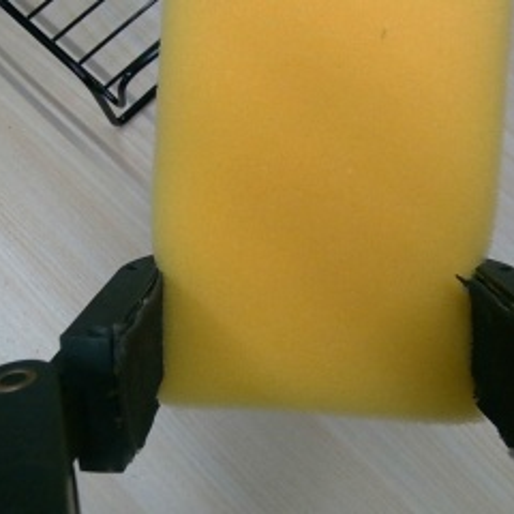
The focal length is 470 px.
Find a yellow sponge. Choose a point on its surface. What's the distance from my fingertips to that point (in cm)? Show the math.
Where the fingertips would meet: at (310, 283), depth ≈ 11.2 cm
Yellow sponge: at (333, 99), depth ≈ 8.9 cm
Ahead = object depth - fingertip depth = 8.9 - 11.2 = -2.3 cm
Right of the fingertips ≈ 0.3 cm
Down from the fingertips ≈ -3.7 cm
Straight-line distance = sqrt(ahead^2 + right^2 + down^2) = sqrt((-2.3)^2 + 0.3^2 + (-3.7)^2) = 4.4 cm
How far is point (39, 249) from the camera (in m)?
0.226
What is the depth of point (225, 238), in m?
0.092
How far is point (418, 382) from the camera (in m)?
0.093
